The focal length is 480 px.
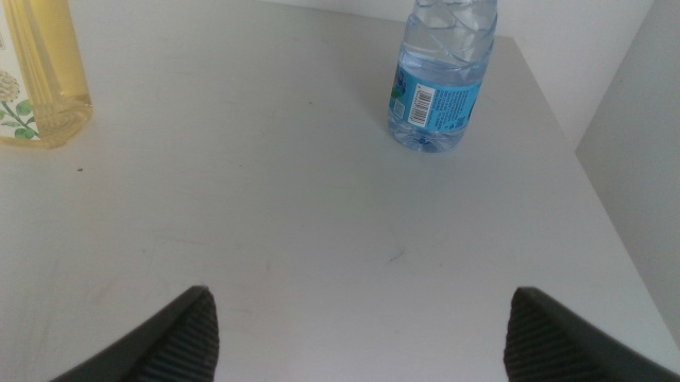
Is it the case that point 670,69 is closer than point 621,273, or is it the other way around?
point 621,273

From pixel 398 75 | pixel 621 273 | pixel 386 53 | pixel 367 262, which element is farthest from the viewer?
pixel 386 53

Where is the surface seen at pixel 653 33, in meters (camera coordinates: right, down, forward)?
(0.345, -0.172, 0.529)

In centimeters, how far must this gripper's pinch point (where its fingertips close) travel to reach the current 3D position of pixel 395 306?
16.2

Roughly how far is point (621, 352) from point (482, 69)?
0.30 meters

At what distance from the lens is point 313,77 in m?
0.46

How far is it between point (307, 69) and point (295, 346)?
296mm

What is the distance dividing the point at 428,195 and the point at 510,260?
0.07 metres

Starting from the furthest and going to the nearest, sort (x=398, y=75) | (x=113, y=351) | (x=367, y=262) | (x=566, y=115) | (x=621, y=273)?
1. (x=566, y=115)
2. (x=398, y=75)
3. (x=621, y=273)
4. (x=367, y=262)
5. (x=113, y=351)

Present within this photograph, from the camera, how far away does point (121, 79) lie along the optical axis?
412mm

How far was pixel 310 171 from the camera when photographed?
35.4 cm

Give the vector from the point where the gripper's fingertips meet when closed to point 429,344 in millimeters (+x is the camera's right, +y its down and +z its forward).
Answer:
(42, 52, 141)

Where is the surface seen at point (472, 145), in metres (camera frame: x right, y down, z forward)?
(0.112, -0.037, 0.407)

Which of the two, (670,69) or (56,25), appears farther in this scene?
(670,69)

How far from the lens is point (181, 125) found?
37.3cm

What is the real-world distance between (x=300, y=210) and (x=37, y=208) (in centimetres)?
15.9

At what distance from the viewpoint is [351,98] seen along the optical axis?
1.438ft

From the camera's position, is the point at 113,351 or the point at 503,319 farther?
the point at 503,319

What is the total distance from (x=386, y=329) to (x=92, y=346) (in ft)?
0.48

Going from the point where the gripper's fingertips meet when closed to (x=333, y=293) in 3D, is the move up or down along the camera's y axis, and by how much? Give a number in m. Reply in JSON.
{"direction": "down", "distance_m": 0.028}

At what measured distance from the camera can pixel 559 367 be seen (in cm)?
9.3

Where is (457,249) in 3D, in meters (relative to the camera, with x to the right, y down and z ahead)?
(0.077, 0.039, 0.314)

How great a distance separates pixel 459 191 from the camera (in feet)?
1.18

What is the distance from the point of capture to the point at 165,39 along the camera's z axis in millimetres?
473

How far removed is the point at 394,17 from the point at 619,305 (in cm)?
41.8

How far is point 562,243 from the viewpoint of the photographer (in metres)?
0.33

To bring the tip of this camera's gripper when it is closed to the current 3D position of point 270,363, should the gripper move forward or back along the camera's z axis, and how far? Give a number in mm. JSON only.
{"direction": "forward", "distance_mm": 121}
